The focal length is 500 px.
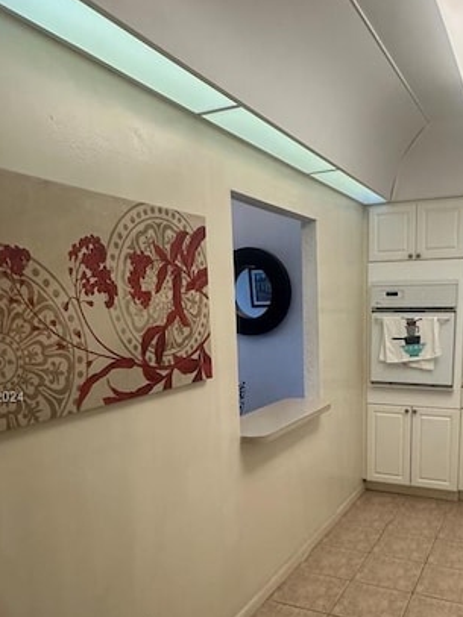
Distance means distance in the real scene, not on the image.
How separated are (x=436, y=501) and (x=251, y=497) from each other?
1.85 metres

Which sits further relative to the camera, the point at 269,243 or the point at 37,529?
the point at 269,243

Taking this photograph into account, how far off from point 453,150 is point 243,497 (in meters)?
2.51

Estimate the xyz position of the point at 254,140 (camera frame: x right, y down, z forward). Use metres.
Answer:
(0.13, -0.68, 2.28)

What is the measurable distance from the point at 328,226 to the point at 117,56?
1694 millimetres

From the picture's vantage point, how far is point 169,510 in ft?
5.79

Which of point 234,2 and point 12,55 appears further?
point 234,2

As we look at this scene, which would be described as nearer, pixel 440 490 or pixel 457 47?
pixel 457 47

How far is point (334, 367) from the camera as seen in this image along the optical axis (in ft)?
10.2

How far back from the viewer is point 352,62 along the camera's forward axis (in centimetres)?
231

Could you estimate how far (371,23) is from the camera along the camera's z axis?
209cm

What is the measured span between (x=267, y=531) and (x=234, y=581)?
0.34 metres

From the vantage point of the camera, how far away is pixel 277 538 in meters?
2.44

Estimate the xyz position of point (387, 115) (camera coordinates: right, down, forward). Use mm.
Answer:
(888, -1019, 2853)

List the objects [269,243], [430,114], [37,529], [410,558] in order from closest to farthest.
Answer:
[37,529] → [410,558] → [430,114] → [269,243]

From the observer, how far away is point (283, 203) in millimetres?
2566

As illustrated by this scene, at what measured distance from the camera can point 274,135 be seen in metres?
2.23

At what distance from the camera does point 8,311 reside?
132 cm

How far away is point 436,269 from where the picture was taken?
10.9ft

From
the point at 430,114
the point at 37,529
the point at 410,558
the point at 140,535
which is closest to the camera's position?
the point at 37,529

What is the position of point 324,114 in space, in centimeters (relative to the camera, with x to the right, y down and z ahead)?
(44, -84, 238)

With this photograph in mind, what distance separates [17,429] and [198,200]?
41.7 inches

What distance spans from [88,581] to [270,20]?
6.25 ft
